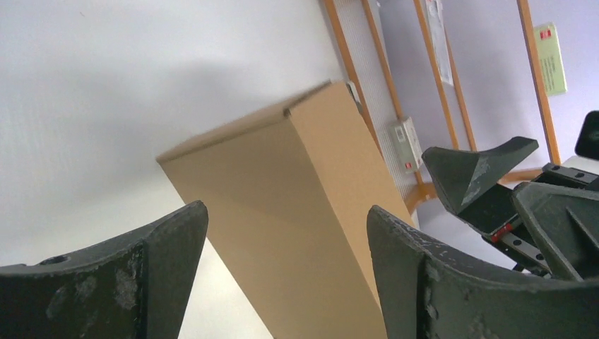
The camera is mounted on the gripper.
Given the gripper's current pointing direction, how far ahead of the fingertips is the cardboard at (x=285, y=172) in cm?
Still 4.9 cm.
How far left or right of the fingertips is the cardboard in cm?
From here, 0.3 cm to the left.
